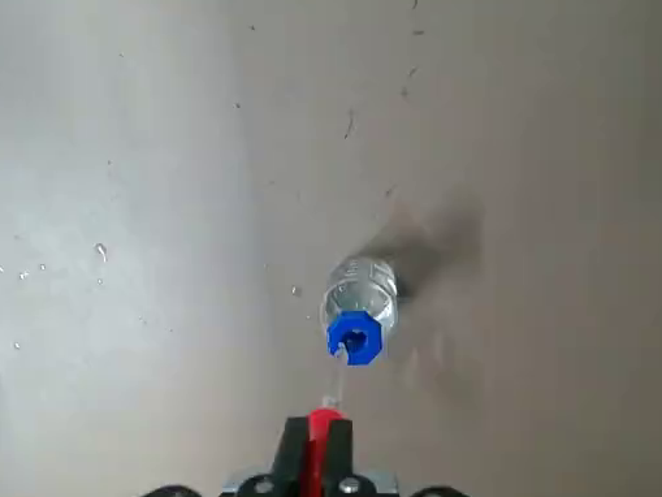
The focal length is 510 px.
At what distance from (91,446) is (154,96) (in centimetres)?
33.6

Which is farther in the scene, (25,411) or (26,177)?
(25,411)

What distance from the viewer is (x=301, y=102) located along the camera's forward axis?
1.258 ft

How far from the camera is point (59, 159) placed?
0.413m

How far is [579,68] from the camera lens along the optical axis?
359 mm

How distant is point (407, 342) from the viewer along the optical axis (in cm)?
42.6

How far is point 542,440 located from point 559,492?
2.40 inches

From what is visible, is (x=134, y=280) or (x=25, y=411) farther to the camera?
(x=25, y=411)

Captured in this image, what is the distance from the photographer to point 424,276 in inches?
16.13

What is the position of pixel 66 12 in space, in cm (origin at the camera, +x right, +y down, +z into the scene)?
(-19.5, -17.5, 38.3)

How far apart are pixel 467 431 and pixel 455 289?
0.450 feet

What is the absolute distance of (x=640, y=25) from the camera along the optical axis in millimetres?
348

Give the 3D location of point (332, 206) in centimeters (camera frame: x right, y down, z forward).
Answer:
(0.1, -3.3, 40.2)

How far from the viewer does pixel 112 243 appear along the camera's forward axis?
42.8 cm

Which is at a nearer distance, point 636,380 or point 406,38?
point 406,38

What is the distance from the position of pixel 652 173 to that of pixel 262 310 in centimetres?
32.7

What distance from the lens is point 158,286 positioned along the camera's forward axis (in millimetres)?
434
